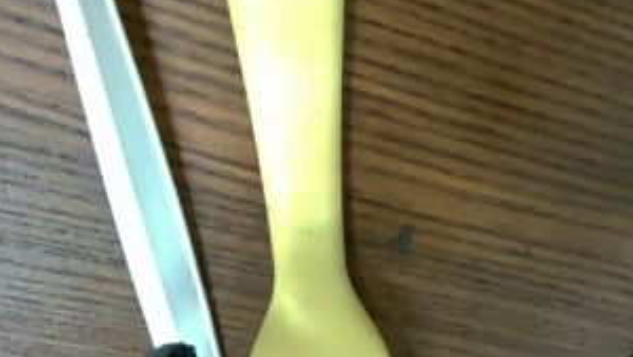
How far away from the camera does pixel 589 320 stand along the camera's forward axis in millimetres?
133

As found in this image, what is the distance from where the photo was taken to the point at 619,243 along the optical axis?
0.127 meters

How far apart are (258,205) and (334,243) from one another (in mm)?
15

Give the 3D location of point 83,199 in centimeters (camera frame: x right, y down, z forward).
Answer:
(-3.9, 0.3, 12.5)

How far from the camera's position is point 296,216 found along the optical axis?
0.393 ft

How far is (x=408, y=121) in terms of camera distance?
11.8 cm

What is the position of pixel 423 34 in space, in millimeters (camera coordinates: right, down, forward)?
(18, -24, 112)

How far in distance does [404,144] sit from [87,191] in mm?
54

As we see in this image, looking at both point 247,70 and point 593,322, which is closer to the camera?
point 247,70

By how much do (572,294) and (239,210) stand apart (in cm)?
6.6

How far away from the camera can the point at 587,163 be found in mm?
121

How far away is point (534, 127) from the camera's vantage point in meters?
0.118

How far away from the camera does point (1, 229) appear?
0.415 feet

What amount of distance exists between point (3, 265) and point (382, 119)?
0.070 metres

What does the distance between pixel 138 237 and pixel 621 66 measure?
89 mm

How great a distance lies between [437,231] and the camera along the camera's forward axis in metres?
0.126

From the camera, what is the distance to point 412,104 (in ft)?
0.383

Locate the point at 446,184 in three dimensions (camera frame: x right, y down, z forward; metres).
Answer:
(0.024, 0.001, 0.122)

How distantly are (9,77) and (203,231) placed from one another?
0.129 ft
